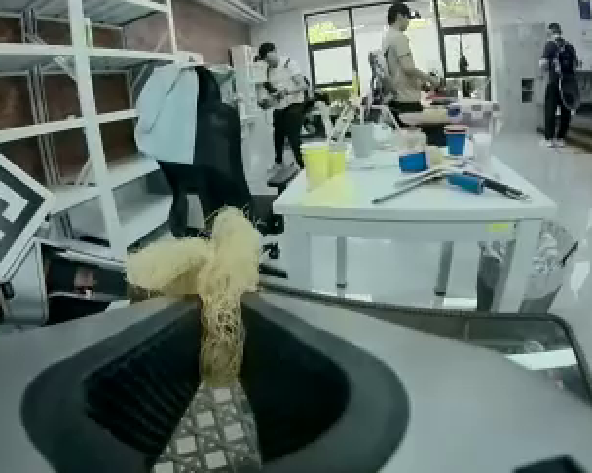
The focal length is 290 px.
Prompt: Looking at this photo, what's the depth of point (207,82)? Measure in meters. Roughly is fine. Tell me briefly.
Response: The range from the camera to point (207,82) is 0.93 m.

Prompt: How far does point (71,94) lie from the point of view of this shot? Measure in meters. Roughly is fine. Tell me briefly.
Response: Point (71,94) sits 1.60 m from the camera.

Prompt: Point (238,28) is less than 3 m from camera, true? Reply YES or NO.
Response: NO

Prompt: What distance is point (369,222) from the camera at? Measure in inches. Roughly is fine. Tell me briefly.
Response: The camera sees point (369,222) at a depth of 26 in.

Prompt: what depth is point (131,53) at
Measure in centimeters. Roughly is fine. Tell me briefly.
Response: The depth of point (131,53) is 147 cm.

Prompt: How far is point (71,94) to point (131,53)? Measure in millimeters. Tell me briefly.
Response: The actual distance between point (71,94) and point (131,53) is close to 652 mm.

